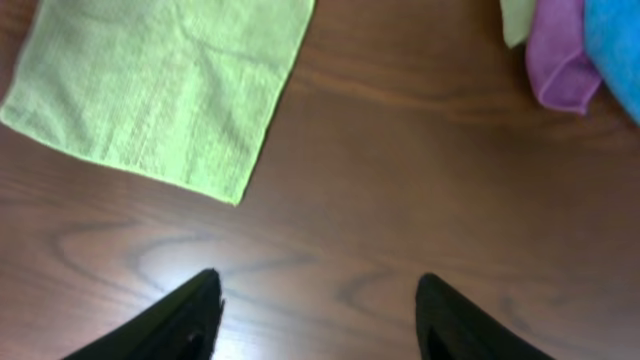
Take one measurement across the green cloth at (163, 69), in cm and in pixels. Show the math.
Actual span ~ 30.2 cm
Edges: (32, 30), (276, 103)
Apparent span = sqrt((276 - 32)**2 + (103 - 30)**2) = 255 px
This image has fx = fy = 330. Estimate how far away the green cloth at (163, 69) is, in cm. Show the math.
Depth = focal length * actual span / apparent span = 330 * 30.2 / 255 = 39.1 cm
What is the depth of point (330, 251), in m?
0.350
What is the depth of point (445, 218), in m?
0.351
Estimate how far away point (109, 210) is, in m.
0.358
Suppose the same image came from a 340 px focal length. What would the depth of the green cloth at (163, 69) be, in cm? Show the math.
Depth = focal length * actual span / apparent span = 340 * 30.2 / 255 = 40.3 cm
